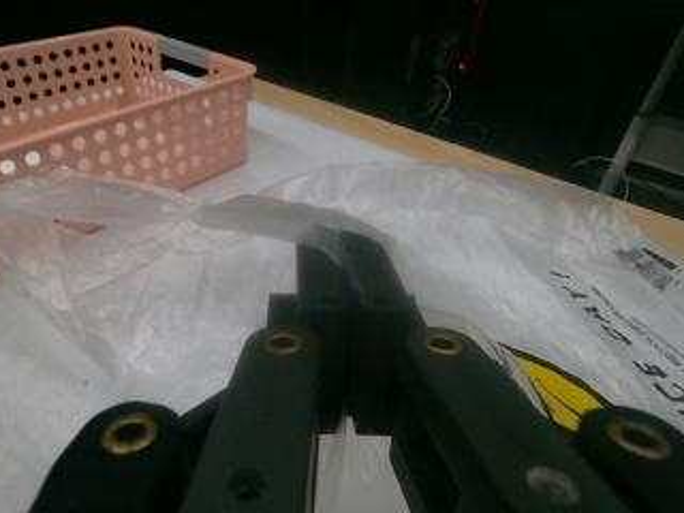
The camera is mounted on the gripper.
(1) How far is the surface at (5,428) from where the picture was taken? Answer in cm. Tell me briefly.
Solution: The camera is 20.0 cm from the surface at (5,428).
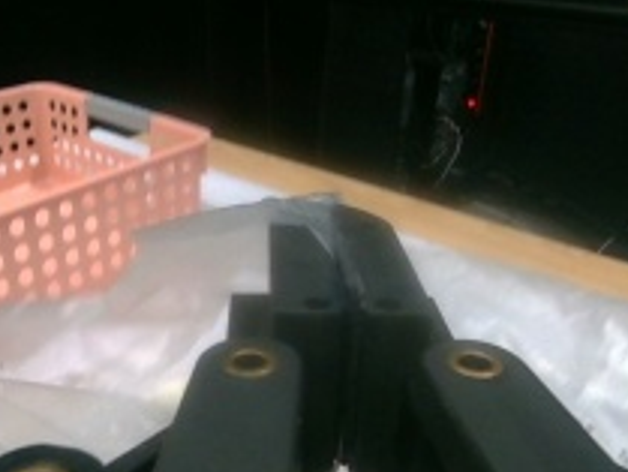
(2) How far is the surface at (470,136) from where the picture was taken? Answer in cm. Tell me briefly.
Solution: The camera is 205.9 cm from the surface at (470,136).
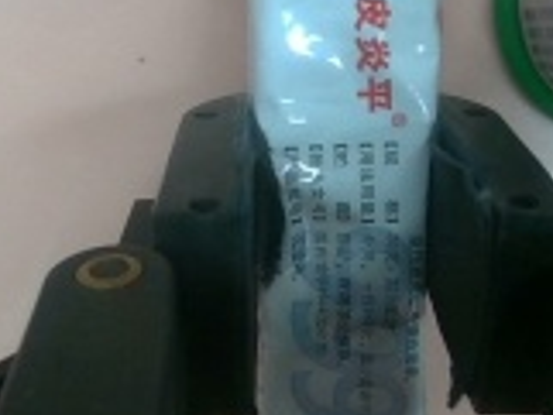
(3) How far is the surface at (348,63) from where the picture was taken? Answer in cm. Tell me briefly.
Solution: The camera is 7.9 cm from the surface at (348,63).
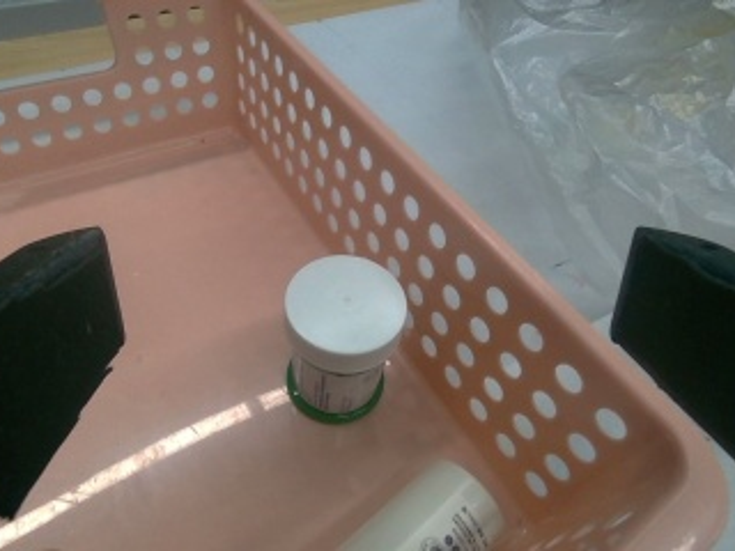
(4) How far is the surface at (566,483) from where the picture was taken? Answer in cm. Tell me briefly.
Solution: The camera is 15.3 cm from the surface at (566,483).
